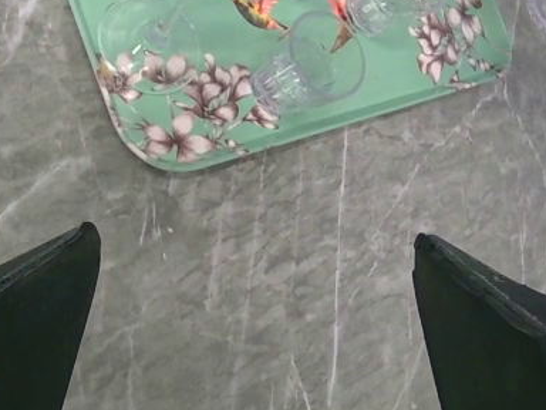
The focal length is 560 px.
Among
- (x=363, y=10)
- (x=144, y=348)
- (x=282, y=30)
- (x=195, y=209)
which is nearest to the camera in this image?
(x=144, y=348)

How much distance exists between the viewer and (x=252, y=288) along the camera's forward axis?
1.309ft

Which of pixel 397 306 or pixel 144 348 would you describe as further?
pixel 397 306

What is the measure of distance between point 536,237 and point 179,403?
16.12 inches

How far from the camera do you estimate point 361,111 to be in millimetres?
477

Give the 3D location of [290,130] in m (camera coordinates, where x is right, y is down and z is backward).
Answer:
(0.014, -0.059, -0.435)

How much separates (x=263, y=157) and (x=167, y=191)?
83mm

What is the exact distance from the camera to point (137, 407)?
1.131 ft

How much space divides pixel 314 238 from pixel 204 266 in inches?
3.78

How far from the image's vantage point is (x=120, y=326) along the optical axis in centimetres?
34.8

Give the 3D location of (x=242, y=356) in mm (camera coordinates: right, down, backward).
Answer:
(-21, 103, -386)

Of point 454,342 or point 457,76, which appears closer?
point 454,342

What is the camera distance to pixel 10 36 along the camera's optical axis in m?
0.34

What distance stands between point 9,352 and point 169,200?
278 mm

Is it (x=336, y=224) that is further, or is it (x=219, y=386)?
(x=336, y=224)

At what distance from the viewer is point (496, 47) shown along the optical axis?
594mm

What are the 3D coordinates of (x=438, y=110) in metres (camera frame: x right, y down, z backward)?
(0.161, -0.092, -0.535)

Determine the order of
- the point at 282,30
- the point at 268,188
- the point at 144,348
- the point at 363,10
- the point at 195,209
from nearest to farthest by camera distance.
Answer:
the point at 144,348
the point at 195,209
the point at 268,188
the point at 282,30
the point at 363,10

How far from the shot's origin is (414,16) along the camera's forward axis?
0.54 m

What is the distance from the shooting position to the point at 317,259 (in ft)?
1.42

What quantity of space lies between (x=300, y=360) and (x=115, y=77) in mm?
237

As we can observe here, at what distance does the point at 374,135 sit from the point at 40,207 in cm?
28.1

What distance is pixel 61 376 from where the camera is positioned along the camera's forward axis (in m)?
0.13
